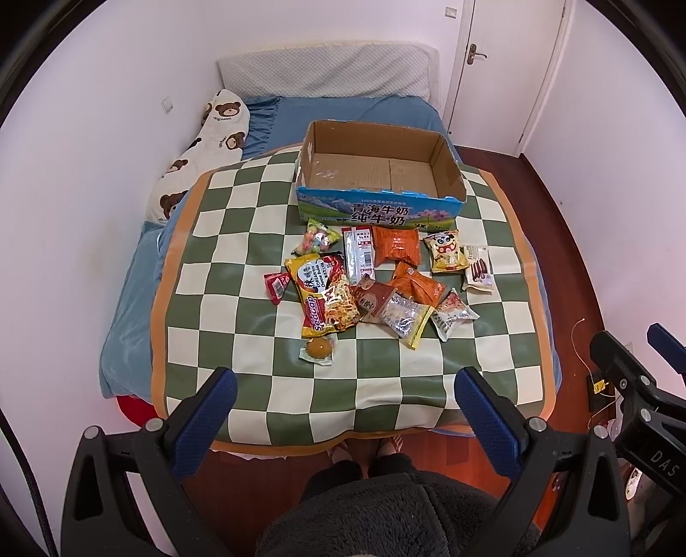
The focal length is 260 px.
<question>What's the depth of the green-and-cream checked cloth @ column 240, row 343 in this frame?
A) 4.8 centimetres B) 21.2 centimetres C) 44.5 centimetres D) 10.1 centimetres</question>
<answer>C</answer>
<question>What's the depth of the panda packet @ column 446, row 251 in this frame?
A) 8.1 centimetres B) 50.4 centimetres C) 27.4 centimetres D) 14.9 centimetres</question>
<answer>B</answer>
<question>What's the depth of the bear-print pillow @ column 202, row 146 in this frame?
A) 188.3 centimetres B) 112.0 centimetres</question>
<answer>B</answer>
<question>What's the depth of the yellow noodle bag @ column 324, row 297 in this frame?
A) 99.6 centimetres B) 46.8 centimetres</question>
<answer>B</answer>
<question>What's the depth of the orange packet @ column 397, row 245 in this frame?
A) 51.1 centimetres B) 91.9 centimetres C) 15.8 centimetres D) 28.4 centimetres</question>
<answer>A</answer>
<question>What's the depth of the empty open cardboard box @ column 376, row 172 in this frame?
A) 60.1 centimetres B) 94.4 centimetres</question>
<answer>A</answer>
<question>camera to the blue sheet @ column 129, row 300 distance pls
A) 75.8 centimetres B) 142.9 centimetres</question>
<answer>A</answer>
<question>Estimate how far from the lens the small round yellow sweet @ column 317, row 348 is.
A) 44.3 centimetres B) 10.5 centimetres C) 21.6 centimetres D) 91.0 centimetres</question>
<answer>A</answer>
